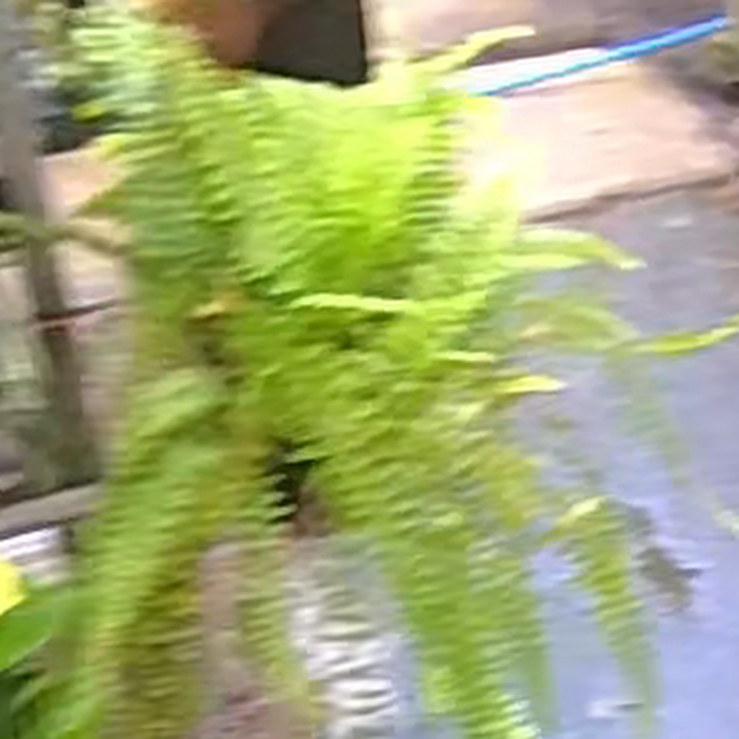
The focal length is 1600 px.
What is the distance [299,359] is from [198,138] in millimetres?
183

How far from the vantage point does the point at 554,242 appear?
3.858 ft

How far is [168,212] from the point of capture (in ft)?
3.572

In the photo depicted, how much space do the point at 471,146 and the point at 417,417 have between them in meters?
0.211

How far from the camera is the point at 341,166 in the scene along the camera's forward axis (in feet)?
3.651

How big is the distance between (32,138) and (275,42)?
42.3 cm

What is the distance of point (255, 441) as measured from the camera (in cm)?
100.3

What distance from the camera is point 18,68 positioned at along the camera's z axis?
1.351 metres

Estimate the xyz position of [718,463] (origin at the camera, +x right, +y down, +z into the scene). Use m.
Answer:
(0.526, 0.141, 2.401)

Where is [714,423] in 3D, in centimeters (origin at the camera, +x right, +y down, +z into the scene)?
(55.2, 8.6, 255.5)

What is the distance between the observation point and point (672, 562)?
2.159 meters

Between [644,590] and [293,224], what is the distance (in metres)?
1.214

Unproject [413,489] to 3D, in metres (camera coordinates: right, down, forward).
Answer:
(0.028, 0.076, 1.015)

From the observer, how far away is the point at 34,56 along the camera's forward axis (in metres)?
1.345

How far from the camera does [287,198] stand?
1.077 meters

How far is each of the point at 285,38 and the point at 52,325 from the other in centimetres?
46.9

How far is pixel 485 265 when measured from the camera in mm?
1106
